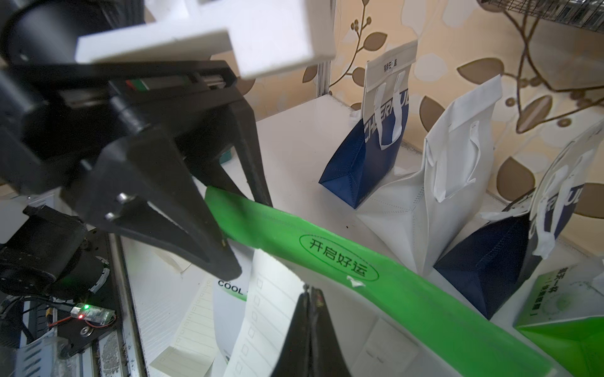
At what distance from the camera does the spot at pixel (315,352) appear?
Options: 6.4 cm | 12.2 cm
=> 6.4 cm
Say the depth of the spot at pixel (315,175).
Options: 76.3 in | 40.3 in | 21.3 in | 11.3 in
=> 21.3 in
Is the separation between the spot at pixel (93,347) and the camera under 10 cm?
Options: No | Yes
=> No
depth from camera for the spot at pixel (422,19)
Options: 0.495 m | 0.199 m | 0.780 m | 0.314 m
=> 0.495 m
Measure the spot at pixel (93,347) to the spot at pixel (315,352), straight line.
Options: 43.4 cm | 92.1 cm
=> 43.4 cm
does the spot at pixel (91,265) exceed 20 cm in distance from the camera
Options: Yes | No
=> Yes
